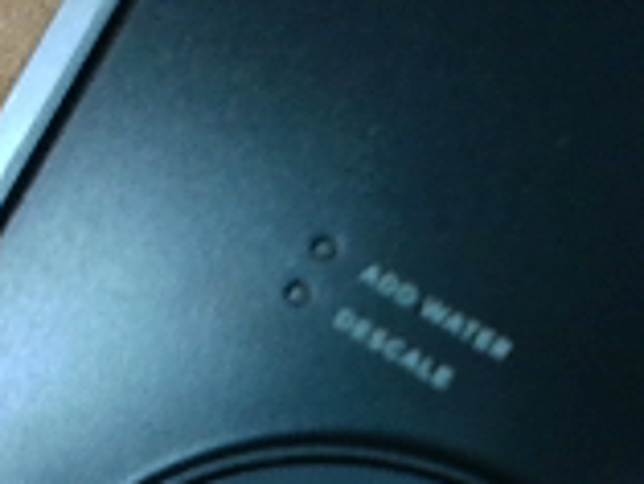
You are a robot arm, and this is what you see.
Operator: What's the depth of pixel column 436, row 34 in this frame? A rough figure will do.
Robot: 11 centimeters.
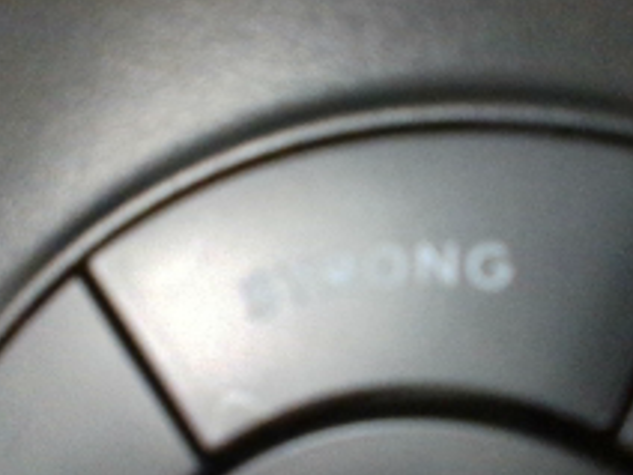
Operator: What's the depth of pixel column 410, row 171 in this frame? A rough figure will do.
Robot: 4 centimeters.
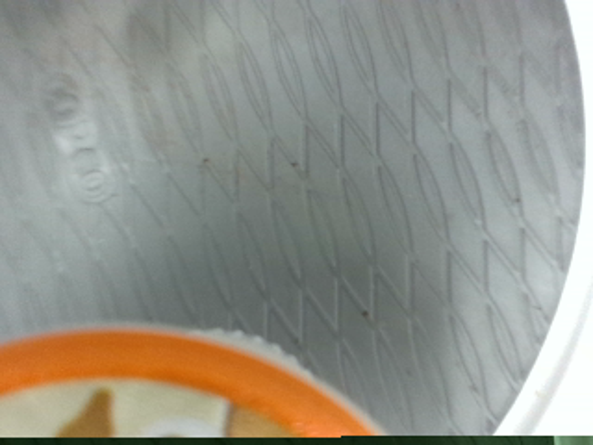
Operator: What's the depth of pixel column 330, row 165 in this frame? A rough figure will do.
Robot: 15 centimeters.
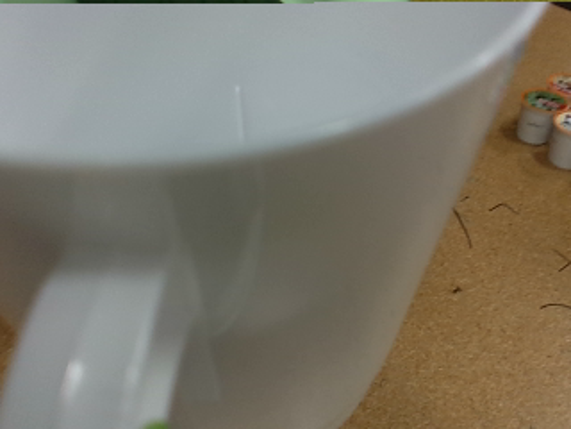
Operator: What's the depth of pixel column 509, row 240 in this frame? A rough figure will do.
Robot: 48 centimeters.
